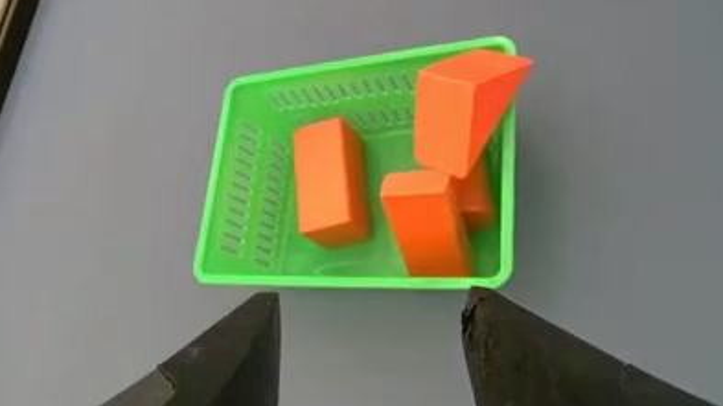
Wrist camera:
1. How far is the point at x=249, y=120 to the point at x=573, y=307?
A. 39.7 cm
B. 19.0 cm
B. 19.0 cm
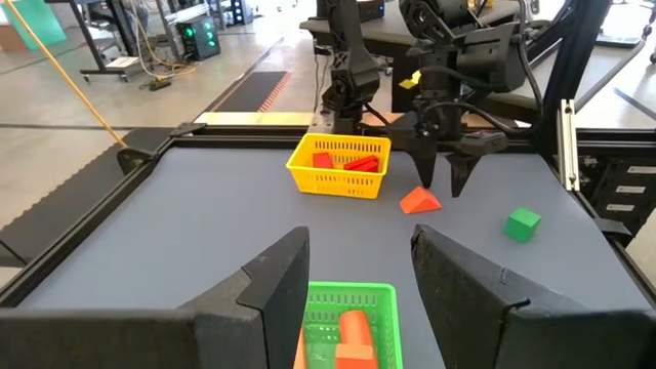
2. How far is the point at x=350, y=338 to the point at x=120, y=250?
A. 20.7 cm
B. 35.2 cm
B. 35.2 cm
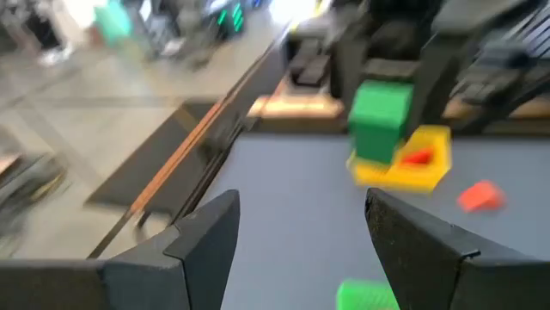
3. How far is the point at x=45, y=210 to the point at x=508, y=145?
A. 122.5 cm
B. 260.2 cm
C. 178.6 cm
B. 260.2 cm
